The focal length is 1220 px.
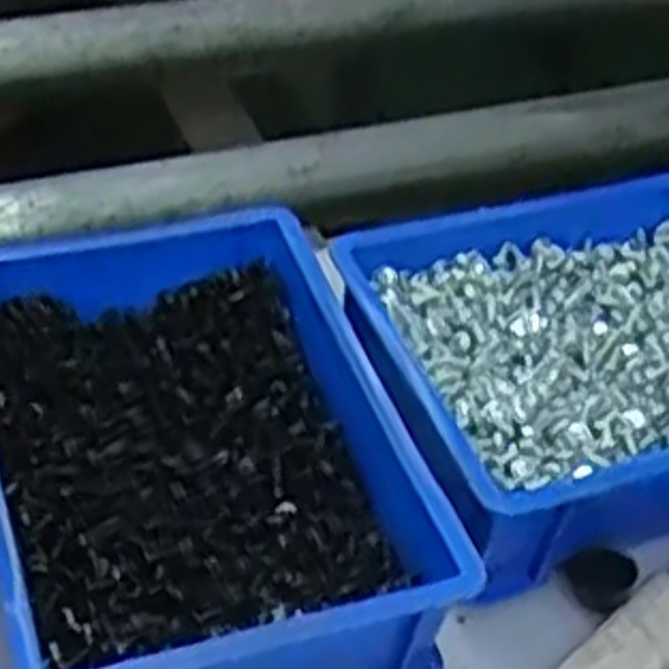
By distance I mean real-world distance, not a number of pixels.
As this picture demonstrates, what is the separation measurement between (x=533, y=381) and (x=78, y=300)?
7.28 inches

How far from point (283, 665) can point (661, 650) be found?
0.15 m

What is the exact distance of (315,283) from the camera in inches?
19.77

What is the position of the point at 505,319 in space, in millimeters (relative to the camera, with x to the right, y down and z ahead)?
(69, -6, 498)

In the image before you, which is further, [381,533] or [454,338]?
[454,338]

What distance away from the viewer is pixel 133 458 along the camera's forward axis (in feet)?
1.48

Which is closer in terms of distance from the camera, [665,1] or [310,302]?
[310,302]

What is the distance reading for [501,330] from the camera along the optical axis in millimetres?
494

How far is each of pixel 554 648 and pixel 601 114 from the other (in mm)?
390

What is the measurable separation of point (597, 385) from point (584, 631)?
0.10 meters

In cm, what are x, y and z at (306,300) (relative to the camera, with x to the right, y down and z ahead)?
(-1.1, -1.3, 49.2)

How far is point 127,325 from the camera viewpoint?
503 millimetres

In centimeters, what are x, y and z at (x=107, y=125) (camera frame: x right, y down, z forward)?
(-16.0, -14.7, 87.2)

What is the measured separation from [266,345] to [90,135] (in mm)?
441

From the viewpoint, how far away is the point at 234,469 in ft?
1.48

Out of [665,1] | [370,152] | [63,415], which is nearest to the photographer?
[63,415]

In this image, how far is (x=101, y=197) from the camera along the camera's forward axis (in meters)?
0.63

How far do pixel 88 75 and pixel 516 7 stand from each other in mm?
287

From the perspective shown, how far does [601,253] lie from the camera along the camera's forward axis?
0.54 meters

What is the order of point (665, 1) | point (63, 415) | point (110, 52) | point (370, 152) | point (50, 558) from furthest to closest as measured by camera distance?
point (665, 1)
point (110, 52)
point (370, 152)
point (63, 415)
point (50, 558)

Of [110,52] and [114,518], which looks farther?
[110,52]

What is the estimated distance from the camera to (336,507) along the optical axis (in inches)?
17.29

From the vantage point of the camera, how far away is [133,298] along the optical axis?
506mm
